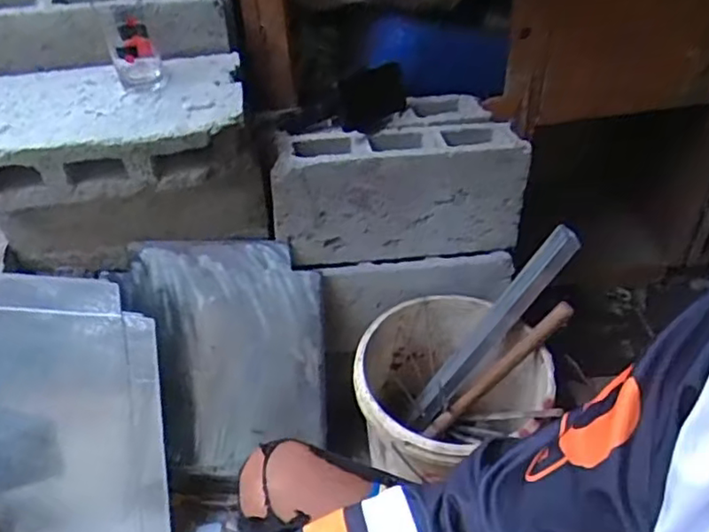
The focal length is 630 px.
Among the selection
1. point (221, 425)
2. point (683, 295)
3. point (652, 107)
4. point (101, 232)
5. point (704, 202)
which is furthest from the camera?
point (683, 295)

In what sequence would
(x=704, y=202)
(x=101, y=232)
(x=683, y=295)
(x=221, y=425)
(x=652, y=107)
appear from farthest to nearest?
(x=683, y=295)
(x=704, y=202)
(x=652, y=107)
(x=221, y=425)
(x=101, y=232)

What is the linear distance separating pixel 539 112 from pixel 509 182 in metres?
0.296

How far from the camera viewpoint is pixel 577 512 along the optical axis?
0.320 metres

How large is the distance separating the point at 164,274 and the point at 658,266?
48.11 inches

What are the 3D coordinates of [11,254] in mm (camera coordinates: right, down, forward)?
(-548, -19, 1002)

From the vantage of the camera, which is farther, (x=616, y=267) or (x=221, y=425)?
(x=616, y=267)

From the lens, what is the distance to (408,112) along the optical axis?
43.24 inches

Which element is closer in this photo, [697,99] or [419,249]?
[419,249]

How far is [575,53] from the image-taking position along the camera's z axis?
1180 mm

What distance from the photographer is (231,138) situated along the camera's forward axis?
2.838 feet

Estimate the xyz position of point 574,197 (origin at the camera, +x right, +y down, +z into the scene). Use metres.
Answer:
(0.499, -0.156, 1.420)

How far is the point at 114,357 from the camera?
3.308 ft

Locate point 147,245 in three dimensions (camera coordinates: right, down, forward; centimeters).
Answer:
(-33.6, -3.4, 101.8)

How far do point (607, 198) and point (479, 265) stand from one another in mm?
528

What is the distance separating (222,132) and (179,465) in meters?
0.661

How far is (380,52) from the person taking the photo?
110.7 centimetres

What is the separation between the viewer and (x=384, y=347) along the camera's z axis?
1.092 m

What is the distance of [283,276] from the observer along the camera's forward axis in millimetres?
1031

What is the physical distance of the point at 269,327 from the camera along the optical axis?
3.449 feet

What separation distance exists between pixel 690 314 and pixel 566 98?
104.2cm

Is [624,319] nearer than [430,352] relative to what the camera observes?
No

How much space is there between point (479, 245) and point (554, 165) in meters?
0.373
